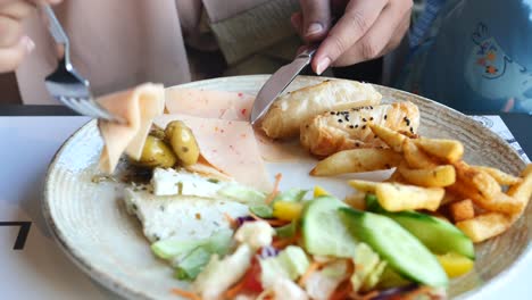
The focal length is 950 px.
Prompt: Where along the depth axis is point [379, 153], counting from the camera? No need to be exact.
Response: Roughly 575 mm

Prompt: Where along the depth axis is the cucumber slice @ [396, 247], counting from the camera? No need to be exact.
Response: Roughly 469 mm

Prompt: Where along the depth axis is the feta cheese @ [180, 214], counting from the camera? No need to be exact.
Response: Roughly 527 mm

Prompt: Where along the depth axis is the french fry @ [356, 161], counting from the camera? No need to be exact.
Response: Roughly 579 mm

